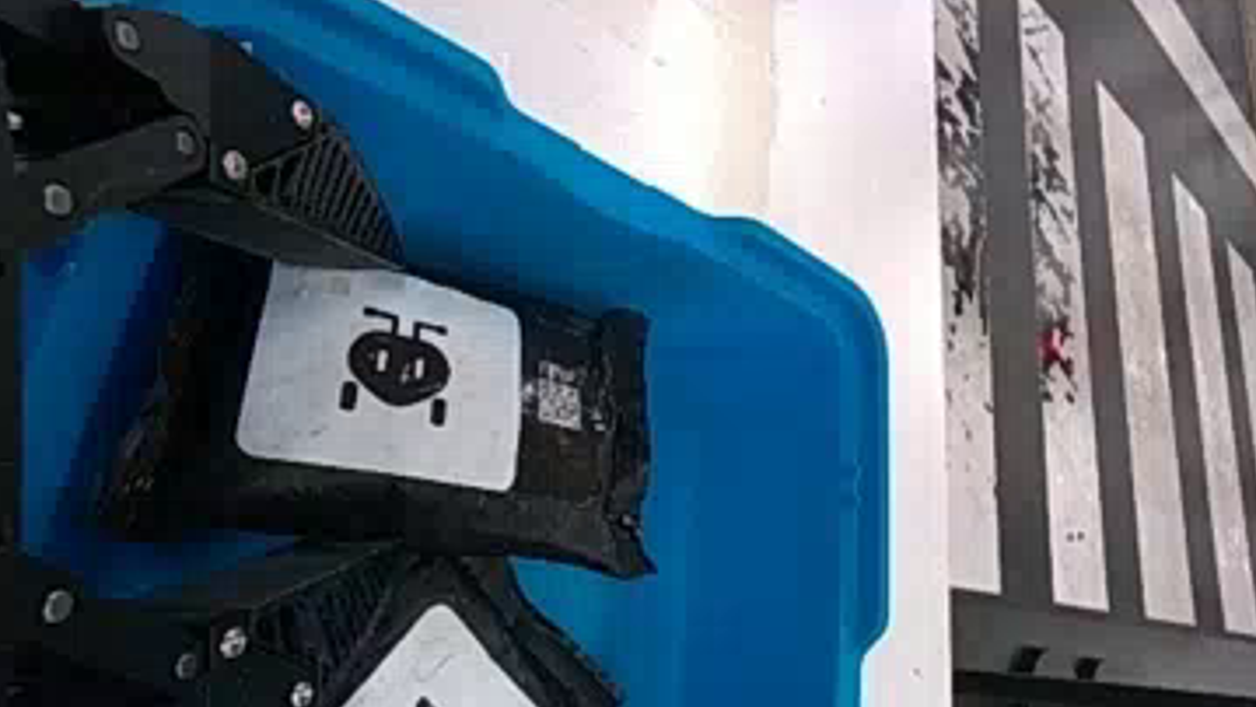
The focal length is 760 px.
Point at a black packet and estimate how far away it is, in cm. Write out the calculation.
Pixel: (400, 390)
Opposite edges: (150, 389), (645, 428)
Span in the image = sqrt((645 - 150)^2 + (428 - 389)^2) = 497 px
Physical span: about 12.9 cm
Distance = focal length * physical span / span in the image = 760 * 12.9 / 497 = 19.7 cm
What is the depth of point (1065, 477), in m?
2.410
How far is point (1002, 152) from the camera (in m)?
2.498
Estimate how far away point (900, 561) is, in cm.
39.0
